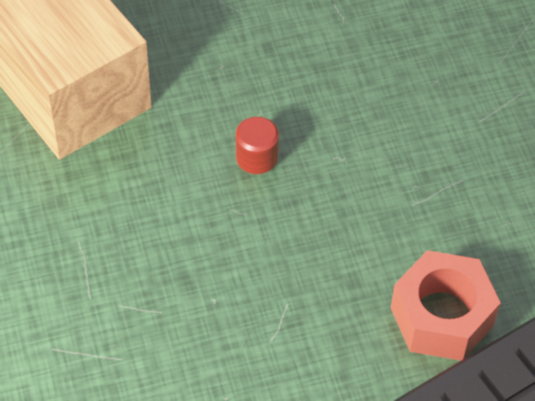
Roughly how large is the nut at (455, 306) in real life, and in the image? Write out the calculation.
Physical span ≈ 4.4 cm
Edges: (392, 296), (496, 314)
Span in pixels = √((496 - 392)² + (314 - 296)²) = 106 px
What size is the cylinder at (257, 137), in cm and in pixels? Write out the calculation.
Physical span ≈ 2.6 cm
Edges: (257, 116), (257, 174)
Span in pixels = 174 - 116 = 58 px
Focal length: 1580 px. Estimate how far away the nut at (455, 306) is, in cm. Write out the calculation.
Depth = focal length × physical span / span in pixels = 1580 × 4.4 / 106 = 65.6 cm
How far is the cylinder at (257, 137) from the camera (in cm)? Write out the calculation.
Depth = focal length × physical span / span in pixels = 1580 × 2.6 / 58 = 70.8 cm
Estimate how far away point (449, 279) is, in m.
0.676
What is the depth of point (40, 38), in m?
0.697
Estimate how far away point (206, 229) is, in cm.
70.2
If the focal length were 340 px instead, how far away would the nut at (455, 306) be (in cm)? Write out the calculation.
Depth = focal length × physical span / span in pixels = 340 × 4.4 / 106 = 14.1 cm
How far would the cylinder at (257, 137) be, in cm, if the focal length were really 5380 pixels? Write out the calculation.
Depth = focal length × physical span / span in pixels = 5380 × 2.6 / 58 = 241.2 cm
